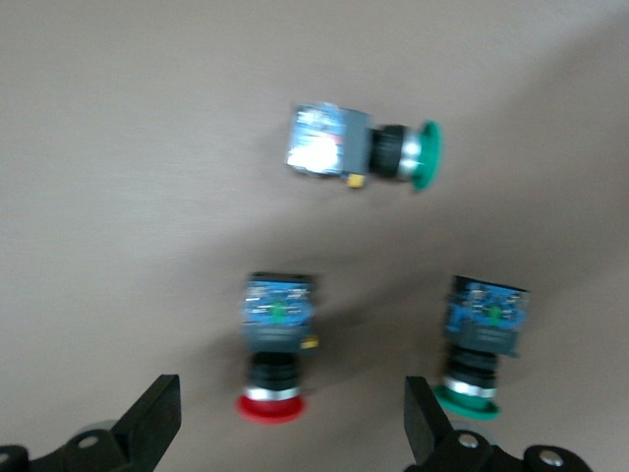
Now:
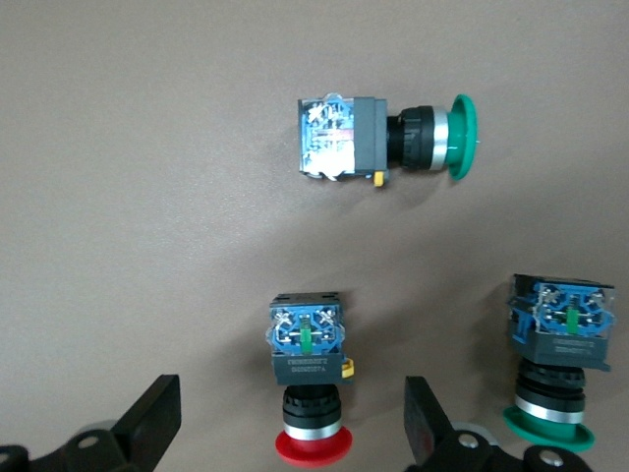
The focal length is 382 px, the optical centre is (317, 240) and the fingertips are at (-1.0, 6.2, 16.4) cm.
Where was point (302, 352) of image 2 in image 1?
[272, 323]
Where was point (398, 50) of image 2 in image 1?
[382, 74]
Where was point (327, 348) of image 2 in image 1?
[296, 321]
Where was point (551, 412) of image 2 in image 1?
[470, 388]
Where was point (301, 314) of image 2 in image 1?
[275, 289]
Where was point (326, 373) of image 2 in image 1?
[293, 343]
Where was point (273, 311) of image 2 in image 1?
[249, 284]
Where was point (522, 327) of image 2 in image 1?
[454, 319]
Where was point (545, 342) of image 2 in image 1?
[471, 331]
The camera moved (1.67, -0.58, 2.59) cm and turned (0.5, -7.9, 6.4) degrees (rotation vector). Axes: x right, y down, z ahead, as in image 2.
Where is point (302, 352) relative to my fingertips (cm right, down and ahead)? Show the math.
Same point in image 1: (272, 323)
Lens distortion: small
Without the rotation = (272, 323) rotated by (-0.5, 7.9, -6.4) degrees = (334, 328)
Disparity in x = 334 - 302 = 32 px
Pixels from centre = 334 - 317 = 17 px
Depth = (focal length * move right - pixels from centre * move ahead) / disparity = (382 * 1.67 - 17 * 2.59) / 32 = (637.94 - 44.03) / 32 = 593.91 / 32 = 18.6 cm
Right of the camera = (x - centre x) * depth / focal length = (302 - 317) * 18.6 / 382 = -0.7 cm
Down from the camera = (y - centre y) * depth / focal length = (352 - 240) * 18.6 / 382 = 5.5 cm
Offset = (right, down, depth) - fingertips = (-0.7, 5.5, 18.6) - (-1.0, 6.2, 16.4) = (0.3, -0.7, 2.2) cm
Is that point where the fingertips would close? no
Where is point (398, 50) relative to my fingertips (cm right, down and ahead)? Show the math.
Same point in image 1: (382, 74)
Lens distortion: small
Without the rotation = (382, 74) rotated by (-0.5, 7.9, -6.4) degrees = (418, 64)
Disparity in x = 418 - 398 = 20 px
Pixels from centre = 418 - 317 = 101 px
Depth = (focal length * move right - pixels from centre * move ahead) / disparity = (382 * 1.67 - 101 * 2.59) / 20 = (637.94 - 261.59) / 20 = 376.35 / 20 = 18.8 cm
Right of the camera = (x - centre x) * depth / focal length = (398 - 317) * 18.8 / 382 = 4.0 cm
Down from the camera = (y - centre y) * depth / focal length = (50 - 240) * 18.8 / 382 = -9.4 cm
Offset = (right, down, depth) - fingertips = (4.0, -9.4, 18.8) - (-1.0, 6.2, 16.4) = (5.0, -15.6, 2.4) cm
Is that point where the fingertips would close? no
